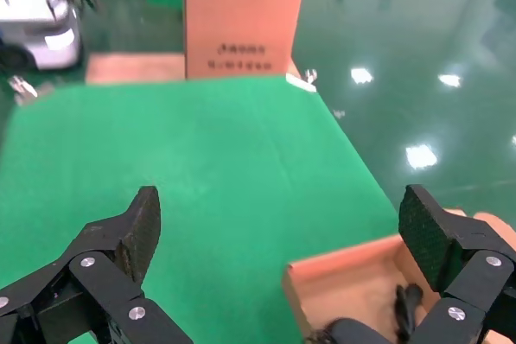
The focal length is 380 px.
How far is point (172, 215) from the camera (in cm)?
54.0
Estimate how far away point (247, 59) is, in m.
1.45
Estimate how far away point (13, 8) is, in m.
1.75
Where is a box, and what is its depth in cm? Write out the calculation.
Location: (221, 54)
Edges: (186, 22), (296, 22)
Size in pixels = 296 - 186 = 110 px
Physical size ≈ 39.2 cm
Depth = focal length · physical size / size in pixels = 380 · 39.2 / 110 = 135.4 cm
